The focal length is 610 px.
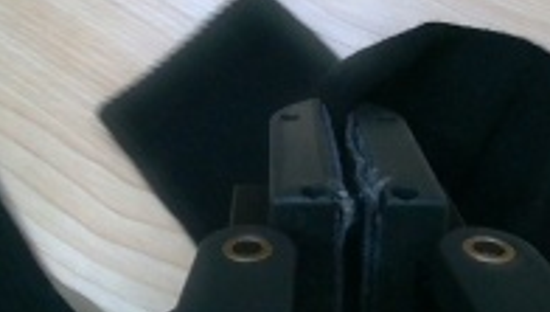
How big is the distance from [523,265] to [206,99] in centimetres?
14.5

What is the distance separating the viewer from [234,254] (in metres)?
0.073

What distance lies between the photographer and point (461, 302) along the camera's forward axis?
6.6cm

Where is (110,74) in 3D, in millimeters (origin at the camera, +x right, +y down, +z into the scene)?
(-57, -29, 212)

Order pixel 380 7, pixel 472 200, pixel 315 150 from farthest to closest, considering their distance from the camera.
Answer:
pixel 380 7 > pixel 472 200 > pixel 315 150

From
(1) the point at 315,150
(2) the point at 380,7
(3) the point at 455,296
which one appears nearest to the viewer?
(3) the point at 455,296

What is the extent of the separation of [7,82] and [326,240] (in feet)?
0.578

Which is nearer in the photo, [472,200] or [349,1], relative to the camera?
[472,200]

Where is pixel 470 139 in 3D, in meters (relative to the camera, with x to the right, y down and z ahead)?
(0.056, -0.005, 0.177)

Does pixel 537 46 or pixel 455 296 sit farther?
pixel 537 46

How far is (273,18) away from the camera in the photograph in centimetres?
20.9

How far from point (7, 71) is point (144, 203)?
0.076 metres

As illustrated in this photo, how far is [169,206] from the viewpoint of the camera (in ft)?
0.633

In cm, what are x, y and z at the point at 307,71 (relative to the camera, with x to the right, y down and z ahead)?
(1.1, -2.8, 20.0)

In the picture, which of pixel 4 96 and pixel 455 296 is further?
pixel 4 96

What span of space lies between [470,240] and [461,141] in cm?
10.7

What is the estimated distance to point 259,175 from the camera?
19.1 cm

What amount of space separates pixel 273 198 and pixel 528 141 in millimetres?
120

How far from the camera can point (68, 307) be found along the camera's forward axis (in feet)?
0.611

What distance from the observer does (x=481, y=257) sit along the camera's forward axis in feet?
0.237

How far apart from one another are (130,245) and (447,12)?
0.127 meters

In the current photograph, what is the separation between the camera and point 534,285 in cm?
6.6

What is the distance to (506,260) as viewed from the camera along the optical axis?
0.235 feet
